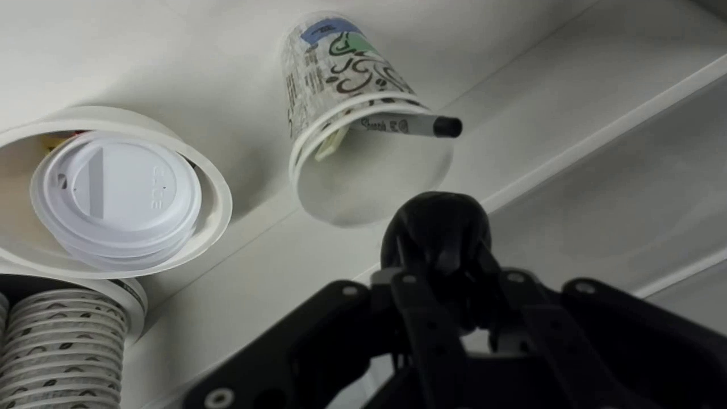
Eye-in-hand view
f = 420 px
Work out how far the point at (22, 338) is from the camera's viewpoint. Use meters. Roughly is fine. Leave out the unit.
0.34
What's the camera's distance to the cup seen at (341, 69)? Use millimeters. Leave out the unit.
223
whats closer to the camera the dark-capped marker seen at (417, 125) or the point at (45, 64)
dark-capped marker seen at (417, 125)
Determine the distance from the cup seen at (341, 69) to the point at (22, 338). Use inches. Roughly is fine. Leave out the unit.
14
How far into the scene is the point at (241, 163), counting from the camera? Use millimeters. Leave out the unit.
361
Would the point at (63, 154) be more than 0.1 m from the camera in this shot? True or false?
True.
